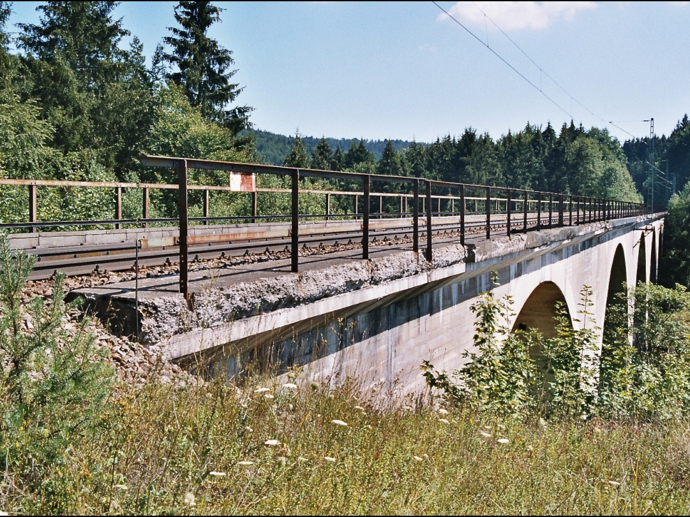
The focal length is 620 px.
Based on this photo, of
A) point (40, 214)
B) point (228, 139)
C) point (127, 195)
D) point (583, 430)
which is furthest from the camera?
point (228, 139)

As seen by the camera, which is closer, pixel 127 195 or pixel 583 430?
pixel 583 430

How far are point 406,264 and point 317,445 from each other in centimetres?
311

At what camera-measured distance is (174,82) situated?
3345 centimetres

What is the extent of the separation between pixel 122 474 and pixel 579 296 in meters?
17.8

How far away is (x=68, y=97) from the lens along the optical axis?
3312 centimetres

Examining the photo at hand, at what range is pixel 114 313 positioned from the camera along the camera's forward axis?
3.76m

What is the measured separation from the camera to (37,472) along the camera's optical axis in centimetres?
264

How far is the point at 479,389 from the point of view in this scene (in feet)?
22.9

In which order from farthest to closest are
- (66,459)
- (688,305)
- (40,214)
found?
1. (688,305)
2. (40,214)
3. (66,459)

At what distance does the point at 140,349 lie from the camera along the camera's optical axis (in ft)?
11.9

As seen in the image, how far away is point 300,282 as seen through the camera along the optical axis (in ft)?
15.7

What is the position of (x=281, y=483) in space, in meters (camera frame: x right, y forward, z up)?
(-0.30, 2.96, -1.07)

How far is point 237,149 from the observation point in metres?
40.7

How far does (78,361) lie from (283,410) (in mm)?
1354

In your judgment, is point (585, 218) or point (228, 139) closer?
point (585, 218)

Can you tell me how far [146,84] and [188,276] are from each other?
122 ft

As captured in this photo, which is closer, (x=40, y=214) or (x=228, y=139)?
(x=40, y=214)

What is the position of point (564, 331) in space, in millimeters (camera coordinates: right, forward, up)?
(3365, 9587, -1116)

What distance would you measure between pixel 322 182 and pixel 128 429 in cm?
4793

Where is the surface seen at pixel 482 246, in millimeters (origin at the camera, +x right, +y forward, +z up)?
(1834, 8356, 162)

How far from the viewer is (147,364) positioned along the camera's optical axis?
144 inches

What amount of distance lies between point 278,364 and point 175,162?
1.64m
